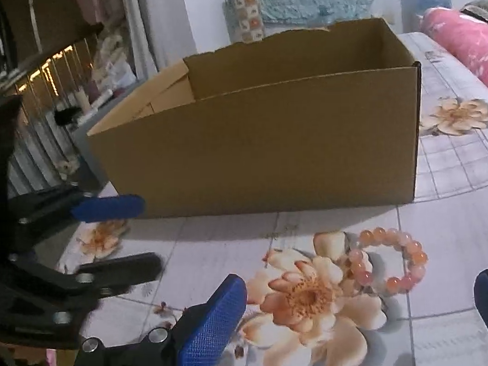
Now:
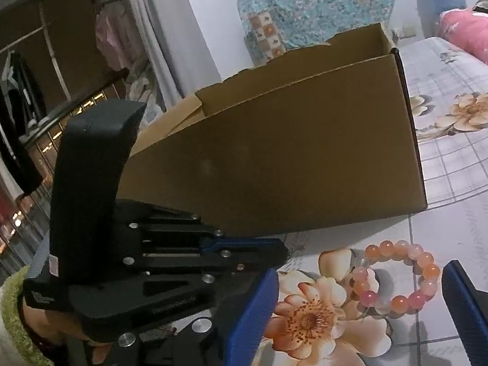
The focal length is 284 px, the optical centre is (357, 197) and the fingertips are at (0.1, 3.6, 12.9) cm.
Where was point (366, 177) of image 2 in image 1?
[365, 170]
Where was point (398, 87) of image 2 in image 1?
[414, 98]
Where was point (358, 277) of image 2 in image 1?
[354, 258]
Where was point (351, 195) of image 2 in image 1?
[343, 184]
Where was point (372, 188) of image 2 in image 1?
[368, 180]
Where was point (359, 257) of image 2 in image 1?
[353, 240]
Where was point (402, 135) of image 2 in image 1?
[406, 138]
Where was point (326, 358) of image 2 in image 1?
[327, 331]
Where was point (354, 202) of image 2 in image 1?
[345, 190]
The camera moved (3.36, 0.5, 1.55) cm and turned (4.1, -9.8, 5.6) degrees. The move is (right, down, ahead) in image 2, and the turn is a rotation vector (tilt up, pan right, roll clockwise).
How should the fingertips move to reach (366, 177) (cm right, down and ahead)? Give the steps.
In image 1: (365, 170)
Lens distortion: small
With the camera's turn undone = (365, 170) rotated by (-4.1, 9.8, -5.6) degrees = (412, 187)
Shift in x = 412 - 366 = 46 px
Pixels from centre = 412 - 357 = 55 px
Depth = (focal length * move right - pixels from centre * move ahead) / shift = (284 * 3.36 - 55 * 1.55) / 46 = (954.24 - 85.25) / 46 = 868.99 / 46 = 18.9 cm
Right of the camera = (x - centre x) * depth / focal length = (366 - 357) * 18.9 / 284 = 0.6 cm
Down from the camera = (y - centre y) * depth / focal length = (177 - 197) * 18.9 / 284 = -1.3 cm
From the fingertips = (right, down, depth) - fingertips = (0.6, -1.3, 18.9) - (0.1, 3.6, 12.9) = (0.5, -4.9, 6.0) cm
Between the fingers? no
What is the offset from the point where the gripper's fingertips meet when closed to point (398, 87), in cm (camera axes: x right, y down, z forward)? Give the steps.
In image 1: (414, 98)
Lens distortion: small
With the camera's turn undone = (414, 98) rotated by (-4.1, 9.8, -5.6) degrees = (455, 109)
Shift in x = 455 - 398 = 57 px
Pixels from centre = 455 - 357 = 98 px
Depth = (focal length * move right - pixels from centre * move ahead) / shift = (284 * 3.36 - 98 * 1.55) / 57 = (954.24 - 151.9) / 57 = 802.34 / 57 = 14.1 cm
Right of the camera: about 2.2 cm
Down from the camera: about -5.8 cm
From the fingertips = (right, down, depth) - fingertips = (2.2, -5.8, 14.1) - (0.1, 3.6, 12.9) = (2.1, -9.4, 1.2) cm
Between the fingers? no
